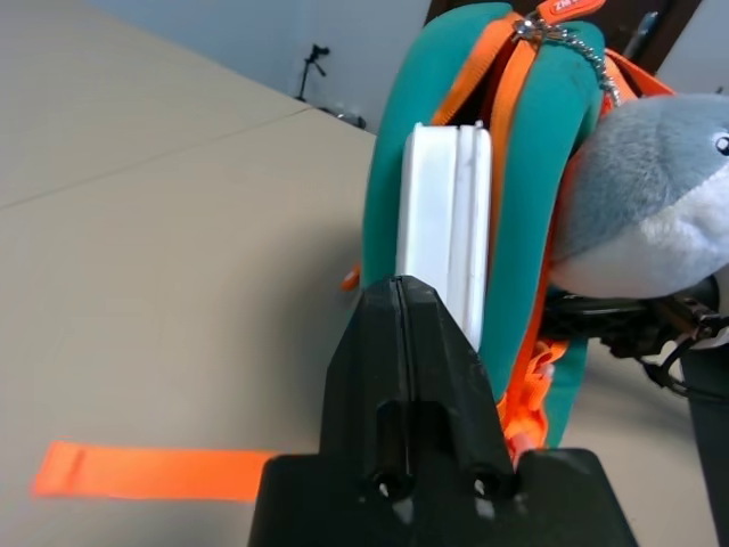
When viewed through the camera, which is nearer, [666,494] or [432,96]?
[432,96]

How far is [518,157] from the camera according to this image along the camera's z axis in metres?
0.157

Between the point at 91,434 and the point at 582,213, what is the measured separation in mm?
257

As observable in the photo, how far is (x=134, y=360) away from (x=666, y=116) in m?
0.294

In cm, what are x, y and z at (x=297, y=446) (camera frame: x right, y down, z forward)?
(-4.0, 10.1, 26.7)

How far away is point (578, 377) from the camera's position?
0.264 metres

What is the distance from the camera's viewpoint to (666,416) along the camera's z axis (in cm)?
39.4

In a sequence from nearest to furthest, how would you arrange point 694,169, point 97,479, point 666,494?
1. point 694,169
2. point 97,479
3. point 666,494

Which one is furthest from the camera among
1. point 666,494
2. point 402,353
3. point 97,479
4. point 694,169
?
point 666,494

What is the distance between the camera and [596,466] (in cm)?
6.4

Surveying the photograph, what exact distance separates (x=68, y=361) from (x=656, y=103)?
315 mm

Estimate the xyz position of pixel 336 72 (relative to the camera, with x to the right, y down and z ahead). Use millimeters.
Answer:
(-150, -1089, 2399)

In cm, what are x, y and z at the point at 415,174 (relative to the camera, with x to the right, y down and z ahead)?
(1.6, -3.2, 14.2)

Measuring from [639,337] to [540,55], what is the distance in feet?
0.577

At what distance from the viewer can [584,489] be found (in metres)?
0.061

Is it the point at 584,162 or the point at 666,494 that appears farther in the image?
the point at 666,494

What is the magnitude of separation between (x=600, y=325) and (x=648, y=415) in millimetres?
204

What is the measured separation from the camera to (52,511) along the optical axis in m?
0.204

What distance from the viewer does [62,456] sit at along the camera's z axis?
222mm

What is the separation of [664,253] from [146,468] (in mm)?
251

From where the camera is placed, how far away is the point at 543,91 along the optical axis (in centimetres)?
15.8

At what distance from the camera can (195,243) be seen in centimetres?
38.3

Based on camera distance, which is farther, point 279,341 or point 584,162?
point 279,341
